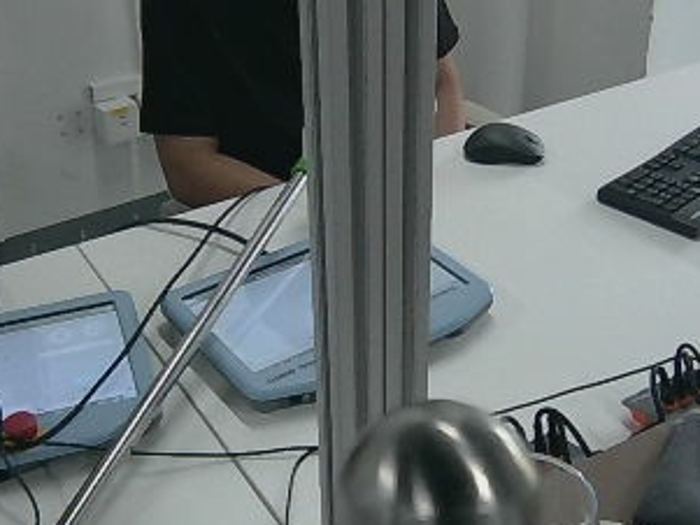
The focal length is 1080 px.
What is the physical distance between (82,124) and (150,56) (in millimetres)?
1090

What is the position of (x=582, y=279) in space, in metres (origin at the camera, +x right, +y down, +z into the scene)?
(0.260, 0.020, 1.208)

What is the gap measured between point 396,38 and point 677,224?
0.855m

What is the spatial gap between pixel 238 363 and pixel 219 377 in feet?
0.125

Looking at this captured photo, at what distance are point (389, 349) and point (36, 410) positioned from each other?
1.677 feet

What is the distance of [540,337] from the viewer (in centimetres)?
111.8

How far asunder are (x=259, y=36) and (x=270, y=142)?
15.8cm

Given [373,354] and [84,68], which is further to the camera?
[84,68]

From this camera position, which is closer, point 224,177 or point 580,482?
point 580,482

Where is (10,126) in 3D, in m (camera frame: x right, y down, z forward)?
(-0.792, -0.317, 2.539)

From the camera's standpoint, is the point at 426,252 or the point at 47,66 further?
the point at 47,66

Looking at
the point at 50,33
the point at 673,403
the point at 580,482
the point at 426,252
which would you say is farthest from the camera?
the point at 50,33

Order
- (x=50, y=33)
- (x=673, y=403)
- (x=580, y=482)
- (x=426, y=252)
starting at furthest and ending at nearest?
(x=50, y=33), (x=673, y=403), (x=426, y=252), (x=580, y=482)

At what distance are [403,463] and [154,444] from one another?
35.91 inches

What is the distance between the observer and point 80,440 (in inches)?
37.95

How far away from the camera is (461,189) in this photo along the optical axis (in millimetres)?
1401

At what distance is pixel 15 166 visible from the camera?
2584mm

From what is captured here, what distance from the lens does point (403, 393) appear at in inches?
24.85

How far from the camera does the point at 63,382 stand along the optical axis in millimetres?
1036

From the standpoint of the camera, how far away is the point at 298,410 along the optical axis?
103.3 cm

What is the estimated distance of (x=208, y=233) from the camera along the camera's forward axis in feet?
4.312

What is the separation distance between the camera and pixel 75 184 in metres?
2.686

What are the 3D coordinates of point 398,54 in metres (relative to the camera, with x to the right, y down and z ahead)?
(0.024, -0.100, 0.523)
